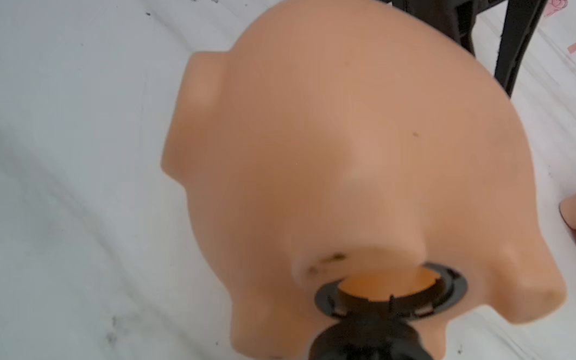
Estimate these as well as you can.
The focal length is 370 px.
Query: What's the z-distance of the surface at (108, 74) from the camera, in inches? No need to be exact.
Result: I'd say 7 in.
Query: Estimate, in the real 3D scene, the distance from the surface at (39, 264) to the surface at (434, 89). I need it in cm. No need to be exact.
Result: 13 cm
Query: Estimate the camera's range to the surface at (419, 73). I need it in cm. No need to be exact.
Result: The depth is 8 cm.
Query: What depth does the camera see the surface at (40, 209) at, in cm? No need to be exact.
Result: Roughly 14 cm from the viewpoint.
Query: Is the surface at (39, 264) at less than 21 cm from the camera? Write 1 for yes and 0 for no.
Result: 1
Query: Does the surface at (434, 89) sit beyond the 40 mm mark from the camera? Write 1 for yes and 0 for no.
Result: 1
